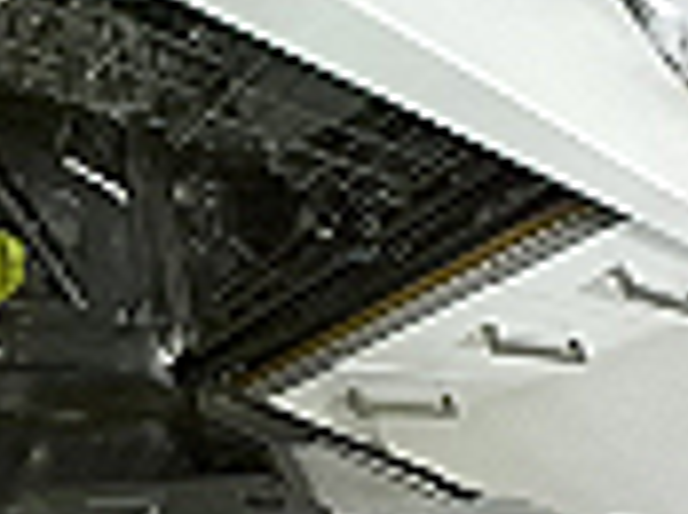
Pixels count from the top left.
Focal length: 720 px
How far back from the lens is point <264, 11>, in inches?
I'd estimate 11.8 in.
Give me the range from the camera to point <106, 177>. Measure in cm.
115.1 cm, roughly.
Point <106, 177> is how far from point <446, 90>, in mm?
Around 884 mm.
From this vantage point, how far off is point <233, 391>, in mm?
Somewhere near 947 mm.
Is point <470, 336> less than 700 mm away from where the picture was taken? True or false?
False.
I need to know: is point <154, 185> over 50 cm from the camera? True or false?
True.
